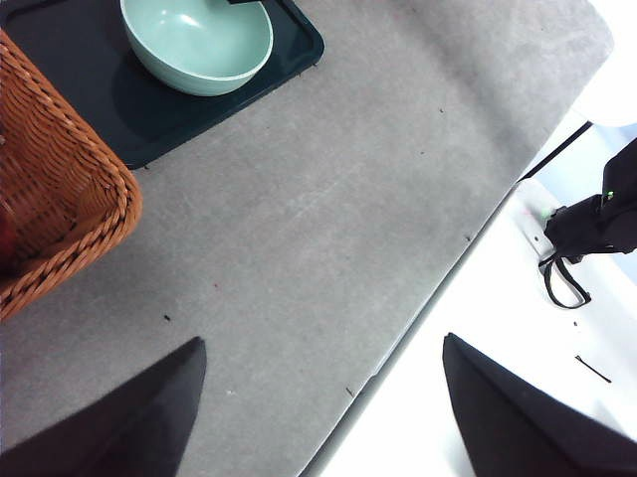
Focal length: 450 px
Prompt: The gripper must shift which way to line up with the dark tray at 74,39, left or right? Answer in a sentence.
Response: The side of the gripper that the dark tray at 74,39 is on is the left.

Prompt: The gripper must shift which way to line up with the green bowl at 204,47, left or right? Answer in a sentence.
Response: The side of the gripper that the green bowl at 204,47 is on is the left.

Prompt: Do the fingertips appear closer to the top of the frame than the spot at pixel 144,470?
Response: Yes.

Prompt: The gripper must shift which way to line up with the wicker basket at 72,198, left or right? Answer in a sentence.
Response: The side of the gripper that the wicker basket at 72,198 is on is the left.

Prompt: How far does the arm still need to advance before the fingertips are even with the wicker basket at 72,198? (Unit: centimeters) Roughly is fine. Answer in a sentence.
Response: Measured along the approach axis, the fingertips are short of the wicker basket at 72,198 by 20 centimeters.

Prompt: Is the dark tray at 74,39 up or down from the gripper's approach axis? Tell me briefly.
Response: You'd move up.

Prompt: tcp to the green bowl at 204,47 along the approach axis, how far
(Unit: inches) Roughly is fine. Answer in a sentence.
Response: Depth-wise, along the approach, the green bowl at 204,47 lies in front of the fingers by 14 inches.

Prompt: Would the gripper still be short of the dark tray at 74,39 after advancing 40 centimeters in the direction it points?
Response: No

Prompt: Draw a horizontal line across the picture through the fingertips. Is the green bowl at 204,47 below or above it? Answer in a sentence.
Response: In the picture, the green bowl at 204,47 is above the fingertips.

